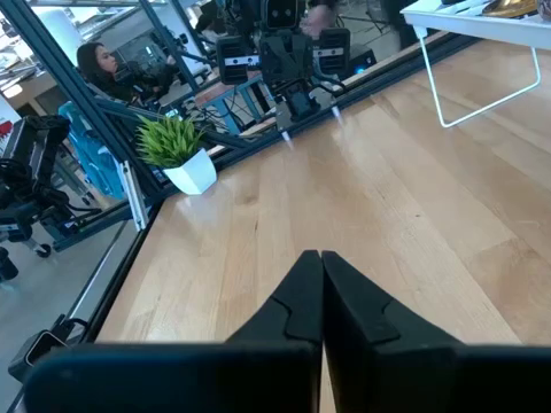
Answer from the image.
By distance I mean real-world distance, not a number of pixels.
From point (154, 230) to point (524, 21) it is 61.8 centimeters.
The camera sees the plant pot at (195, 173) at a depth of 69.9 centimeters.
In this image, point (289, 249) is behind point (361, 254) by roughly 6.6 centimeters.
The image puts point (106, 306) at a depth of 53.5 centimeters.
The z-distance from the camera to point (524, 21) is 22.1 centimeters.
